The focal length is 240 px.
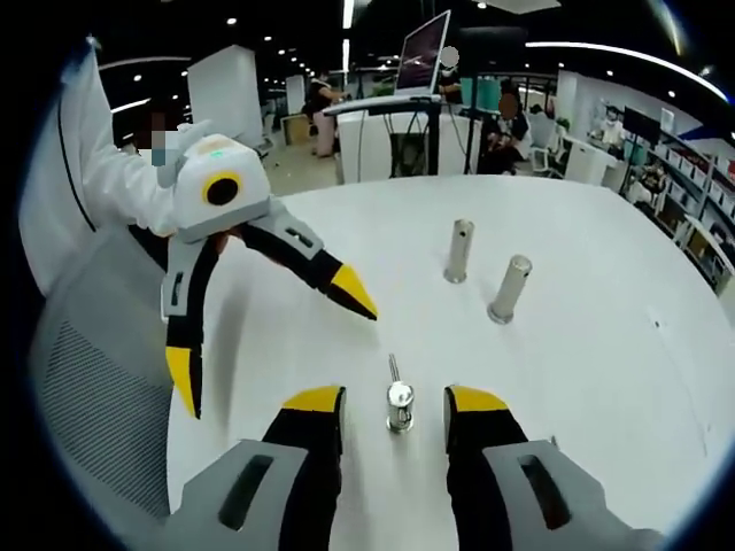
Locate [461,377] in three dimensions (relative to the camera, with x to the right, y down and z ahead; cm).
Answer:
(6.1, 7.5, 17.4)

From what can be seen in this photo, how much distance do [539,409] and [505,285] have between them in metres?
0.108

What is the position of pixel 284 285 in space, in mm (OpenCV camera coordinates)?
(-111, 4, 261)

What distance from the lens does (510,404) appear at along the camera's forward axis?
0.497 feet

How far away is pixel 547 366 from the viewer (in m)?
0.170

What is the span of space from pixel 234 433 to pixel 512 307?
0.259m

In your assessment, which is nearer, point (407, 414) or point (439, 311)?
point (407, 414)

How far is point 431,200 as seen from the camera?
401 mm

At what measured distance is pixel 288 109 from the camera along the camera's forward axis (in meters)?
3.847

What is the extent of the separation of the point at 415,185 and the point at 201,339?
1.437 ft

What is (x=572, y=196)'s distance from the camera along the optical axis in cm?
45.7

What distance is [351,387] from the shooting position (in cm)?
17.3

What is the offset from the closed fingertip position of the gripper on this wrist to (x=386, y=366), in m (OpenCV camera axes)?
(-0.001, 0.006, 0.060)

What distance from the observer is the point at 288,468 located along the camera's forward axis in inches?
1.97

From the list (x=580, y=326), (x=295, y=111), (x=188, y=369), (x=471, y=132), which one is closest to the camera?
(x=188, y=369)

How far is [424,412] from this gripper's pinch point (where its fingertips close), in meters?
0.051

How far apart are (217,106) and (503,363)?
3.900 metres

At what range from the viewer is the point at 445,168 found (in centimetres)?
178.8

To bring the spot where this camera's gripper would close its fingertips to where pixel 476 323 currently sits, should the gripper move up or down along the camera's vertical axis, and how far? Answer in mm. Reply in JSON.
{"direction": "up", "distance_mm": 24}

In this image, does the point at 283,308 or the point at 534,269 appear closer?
the point at 283,308

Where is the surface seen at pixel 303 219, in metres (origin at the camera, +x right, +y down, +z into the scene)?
(-0.128, -0.100, 0.373)

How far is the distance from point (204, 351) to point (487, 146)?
233.5cm

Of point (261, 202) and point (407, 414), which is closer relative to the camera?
point (407, 414)

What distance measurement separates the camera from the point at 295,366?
0.187 metres

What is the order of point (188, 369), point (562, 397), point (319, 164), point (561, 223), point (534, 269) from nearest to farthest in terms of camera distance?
point (188, 369), point (562, 397), point (534, 269), point (561, 223), point (319, 164)

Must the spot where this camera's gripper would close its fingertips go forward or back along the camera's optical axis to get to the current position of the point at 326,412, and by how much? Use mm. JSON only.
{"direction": "back", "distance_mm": 39}

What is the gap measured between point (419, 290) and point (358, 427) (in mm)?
145
